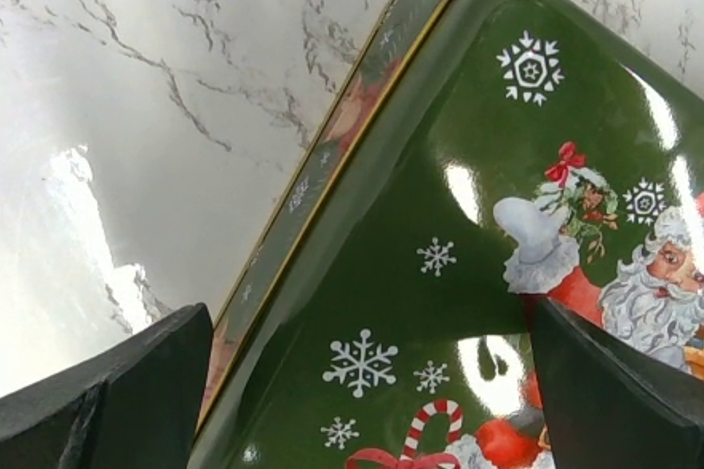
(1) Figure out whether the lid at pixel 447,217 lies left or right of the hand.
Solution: right
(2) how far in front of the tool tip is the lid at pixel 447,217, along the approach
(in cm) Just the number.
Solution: 1
